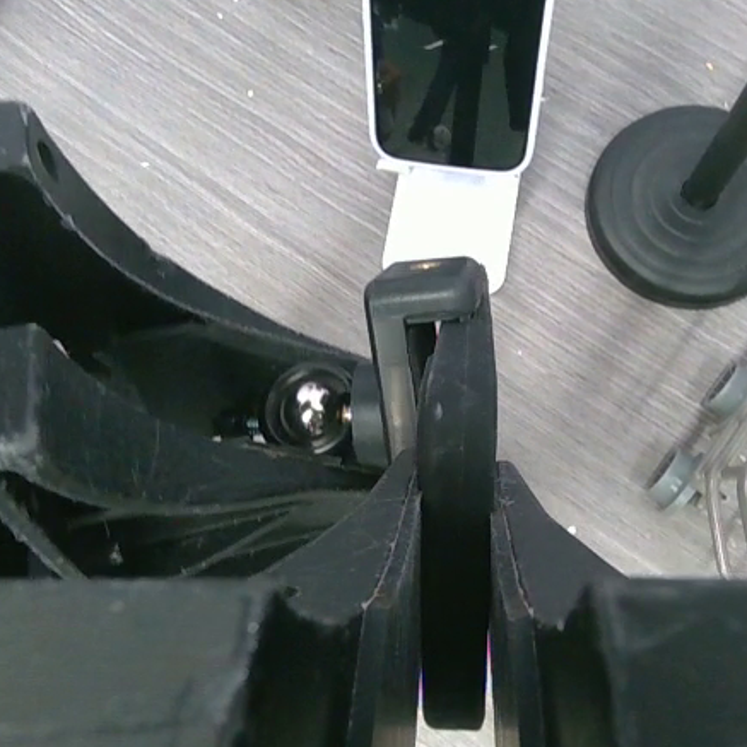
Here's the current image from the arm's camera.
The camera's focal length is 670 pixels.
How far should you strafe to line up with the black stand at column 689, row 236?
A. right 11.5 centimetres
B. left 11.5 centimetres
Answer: A
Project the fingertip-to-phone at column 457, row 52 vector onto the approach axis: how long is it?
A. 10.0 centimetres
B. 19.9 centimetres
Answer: B
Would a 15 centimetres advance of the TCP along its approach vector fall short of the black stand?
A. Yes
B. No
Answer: A
